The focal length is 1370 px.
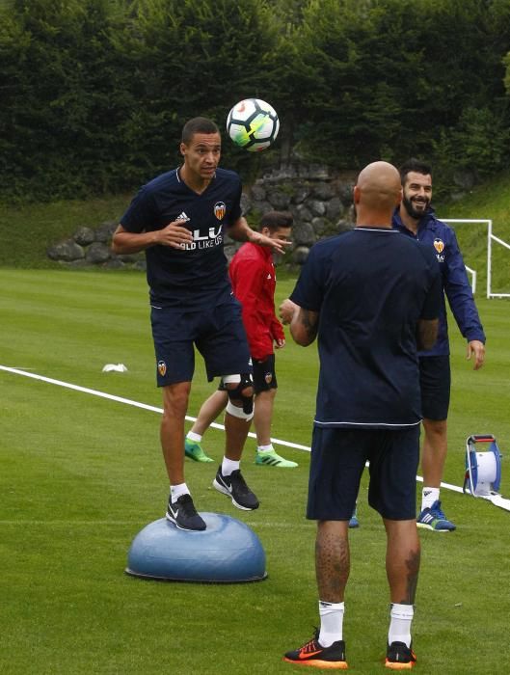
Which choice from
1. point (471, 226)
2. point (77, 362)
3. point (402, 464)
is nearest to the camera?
point (402, 464)

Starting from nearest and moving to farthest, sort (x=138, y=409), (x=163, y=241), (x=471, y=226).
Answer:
1. (x=163, y=241)
2. (x=138, y=409)
3. (x=471, y=226)

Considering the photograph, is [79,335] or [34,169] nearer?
[79,335]

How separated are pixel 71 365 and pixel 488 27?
3395 centimetres

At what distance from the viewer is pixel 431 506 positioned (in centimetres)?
912

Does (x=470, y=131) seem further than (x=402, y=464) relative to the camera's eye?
Yes

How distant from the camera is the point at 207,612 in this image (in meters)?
6.86

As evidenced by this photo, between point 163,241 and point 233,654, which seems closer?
point 233,654

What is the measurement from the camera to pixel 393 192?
6.03 m

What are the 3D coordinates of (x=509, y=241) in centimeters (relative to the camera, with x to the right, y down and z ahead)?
(734, -277, 3953)

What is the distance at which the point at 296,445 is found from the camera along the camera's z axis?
12.7 m

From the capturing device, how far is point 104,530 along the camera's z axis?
866 centimetres

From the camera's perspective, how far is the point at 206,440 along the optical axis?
512 inches

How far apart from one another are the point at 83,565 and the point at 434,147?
42.4 m

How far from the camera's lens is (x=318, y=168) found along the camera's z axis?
50.2 m

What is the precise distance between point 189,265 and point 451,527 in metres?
2.44

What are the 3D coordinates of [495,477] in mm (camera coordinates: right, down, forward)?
(1757, 1027, 10031)

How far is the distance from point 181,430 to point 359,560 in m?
1.36

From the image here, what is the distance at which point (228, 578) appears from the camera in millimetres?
7453

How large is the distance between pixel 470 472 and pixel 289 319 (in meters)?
4.23

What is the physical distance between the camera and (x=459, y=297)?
9.02 m

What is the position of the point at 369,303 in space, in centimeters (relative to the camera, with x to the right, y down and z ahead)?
(50, -15, 599)

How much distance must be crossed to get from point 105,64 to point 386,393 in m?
47.7
